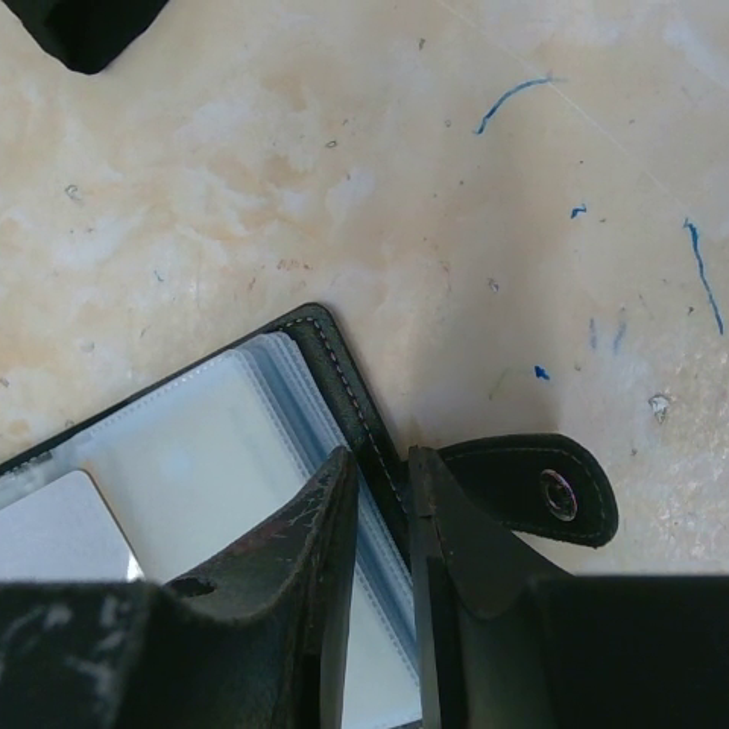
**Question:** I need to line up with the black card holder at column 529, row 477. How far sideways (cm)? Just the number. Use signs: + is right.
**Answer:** +3.2

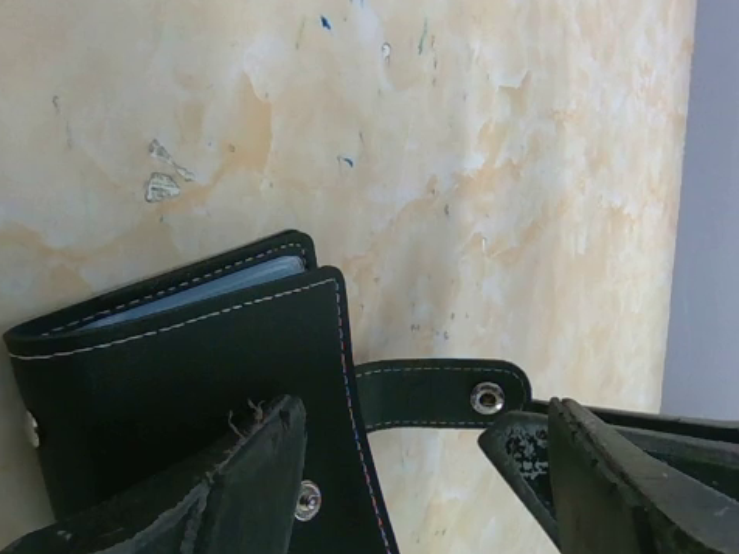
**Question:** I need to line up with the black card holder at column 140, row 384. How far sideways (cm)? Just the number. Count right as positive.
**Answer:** -5.0

